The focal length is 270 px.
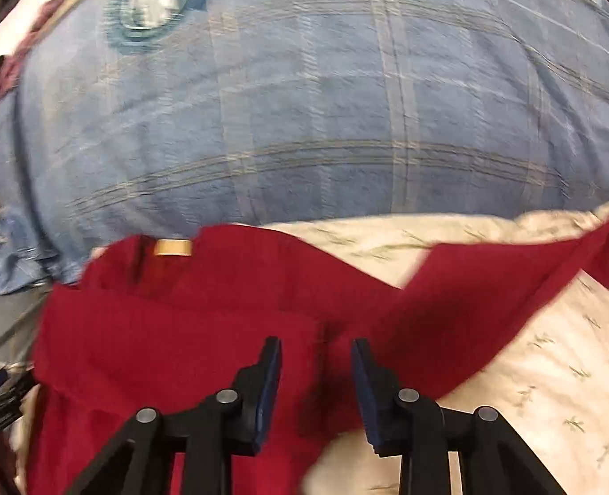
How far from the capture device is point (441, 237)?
21.5 cm

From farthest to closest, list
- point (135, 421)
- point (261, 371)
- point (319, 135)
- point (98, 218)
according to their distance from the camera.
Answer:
point (98, 218) > point (319, 135) > point (261, 371) > point (135, 421)

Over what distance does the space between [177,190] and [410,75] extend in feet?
0.86

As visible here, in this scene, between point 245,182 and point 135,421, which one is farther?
point 245,182

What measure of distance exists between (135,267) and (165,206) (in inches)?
2.97

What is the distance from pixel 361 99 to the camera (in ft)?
0.72

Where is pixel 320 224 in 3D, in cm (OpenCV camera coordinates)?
(1.5, -2.2, 26.0)

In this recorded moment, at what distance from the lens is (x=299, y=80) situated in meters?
0.22

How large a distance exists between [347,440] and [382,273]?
12.2cm

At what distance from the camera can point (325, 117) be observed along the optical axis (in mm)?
232

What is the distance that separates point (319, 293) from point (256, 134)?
0.527ft

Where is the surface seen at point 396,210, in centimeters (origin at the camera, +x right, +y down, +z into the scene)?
(9.4, -3.9, 26.9)

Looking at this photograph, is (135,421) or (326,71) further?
(326,71)

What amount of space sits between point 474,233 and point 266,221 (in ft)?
0.68

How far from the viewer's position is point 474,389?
0.11m

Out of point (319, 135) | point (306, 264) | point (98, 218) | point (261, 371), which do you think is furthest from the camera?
point (98, 218)

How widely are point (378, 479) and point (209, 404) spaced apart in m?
0.10

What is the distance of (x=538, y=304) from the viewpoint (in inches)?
5.44

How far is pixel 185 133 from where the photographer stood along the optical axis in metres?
0.25

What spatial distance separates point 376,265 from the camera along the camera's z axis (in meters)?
0.21

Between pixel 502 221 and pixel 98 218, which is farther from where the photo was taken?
pixel 98 218

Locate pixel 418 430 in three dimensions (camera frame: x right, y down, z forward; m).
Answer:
(0.031, 0.048, 0.057)

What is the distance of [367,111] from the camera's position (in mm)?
224
